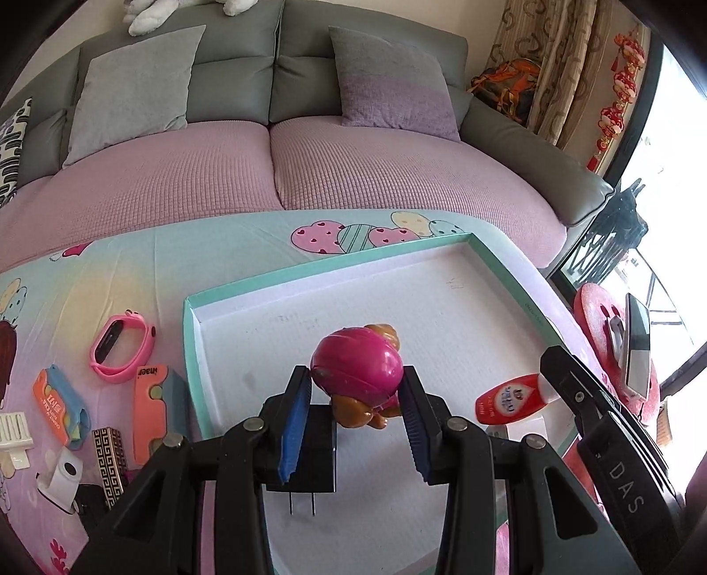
point (210,476) depth = 63 millimetres
distance point (473,102) to point (409,187) = 865 millimetres
depth to point (369,428) = 166 millimetres
point (445,233) camera depth = 327 millimetres
farther one between point (429,162) and point (473,102) = Point (473,102)
